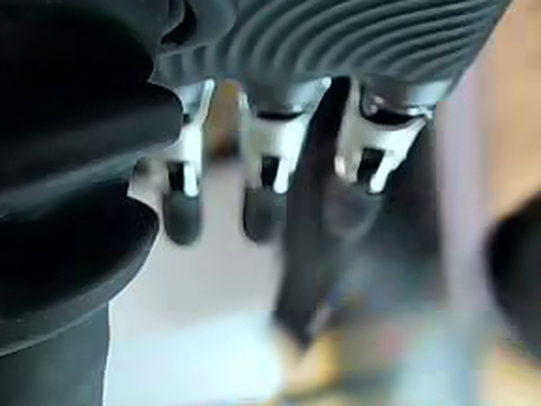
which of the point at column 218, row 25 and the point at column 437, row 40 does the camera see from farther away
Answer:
the point at column 437, row 40
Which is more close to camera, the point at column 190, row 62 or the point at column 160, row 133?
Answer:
the point at column 160, row 133
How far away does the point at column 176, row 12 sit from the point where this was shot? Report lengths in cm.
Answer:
7 centimetres
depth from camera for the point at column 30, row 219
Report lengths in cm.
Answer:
6 centimetres
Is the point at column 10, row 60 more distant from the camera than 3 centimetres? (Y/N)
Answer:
Y
